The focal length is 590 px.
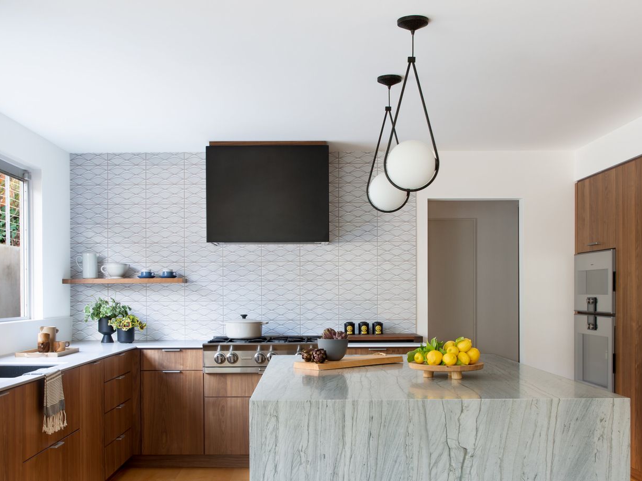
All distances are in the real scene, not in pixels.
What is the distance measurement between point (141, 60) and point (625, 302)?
3.63 meters

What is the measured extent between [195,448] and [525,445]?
120 inches

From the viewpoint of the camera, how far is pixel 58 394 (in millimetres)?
3219

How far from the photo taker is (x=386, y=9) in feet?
8.12

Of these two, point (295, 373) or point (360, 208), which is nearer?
point (295, 373)

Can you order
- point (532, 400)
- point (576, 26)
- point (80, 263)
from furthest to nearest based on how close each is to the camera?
point (80, 263), point (576, 26), point (532, 400)

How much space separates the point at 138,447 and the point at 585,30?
412 cm

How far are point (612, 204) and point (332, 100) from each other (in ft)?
7.68

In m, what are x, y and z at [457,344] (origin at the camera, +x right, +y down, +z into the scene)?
(0.63, 0.48, 2.71)

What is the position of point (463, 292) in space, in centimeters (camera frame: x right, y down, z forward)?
(160, 59, 661)

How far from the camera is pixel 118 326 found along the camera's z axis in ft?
15.6

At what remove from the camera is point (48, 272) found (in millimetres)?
4763

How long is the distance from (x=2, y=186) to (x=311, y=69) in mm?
2576

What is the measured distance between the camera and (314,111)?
3.99 meters

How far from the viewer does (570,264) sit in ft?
16.9

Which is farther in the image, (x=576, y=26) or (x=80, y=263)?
(x=80, y=263)

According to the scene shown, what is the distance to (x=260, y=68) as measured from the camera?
125 inches

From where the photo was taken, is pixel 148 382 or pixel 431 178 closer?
pixel 431 178

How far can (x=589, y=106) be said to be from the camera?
3.83m

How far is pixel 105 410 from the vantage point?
4018mm

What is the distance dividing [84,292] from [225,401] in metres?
1.65

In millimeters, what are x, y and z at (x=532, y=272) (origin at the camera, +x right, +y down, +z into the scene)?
(1847, 279, 5135)

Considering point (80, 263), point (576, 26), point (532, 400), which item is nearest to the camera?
point (532, 400)
